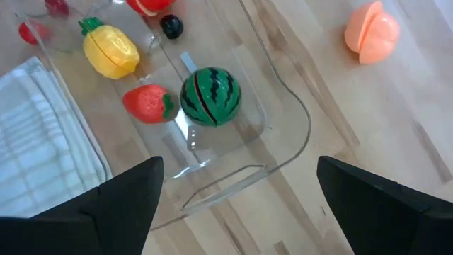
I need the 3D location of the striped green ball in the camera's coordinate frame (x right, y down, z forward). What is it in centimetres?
(-1.3, -3.1, 21.2)
